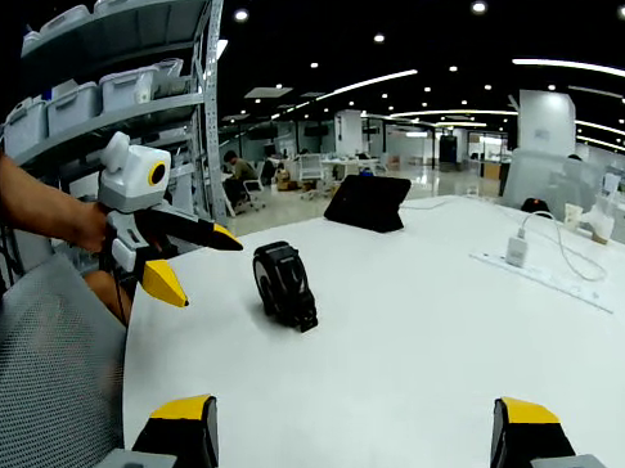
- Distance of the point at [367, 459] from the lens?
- 13.7 cm
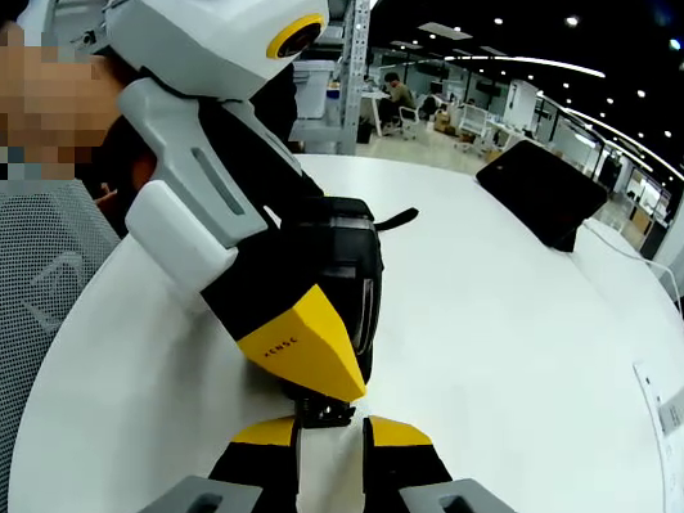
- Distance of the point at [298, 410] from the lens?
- 12.2 cm
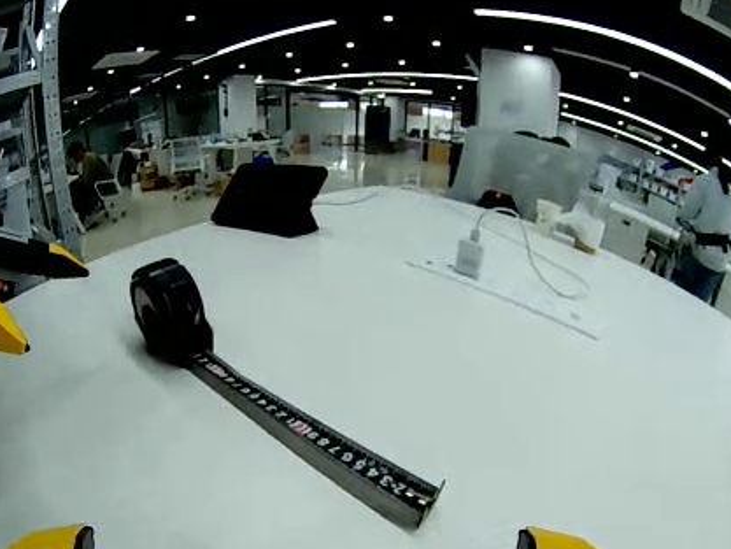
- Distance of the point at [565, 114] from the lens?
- 542.3 cm
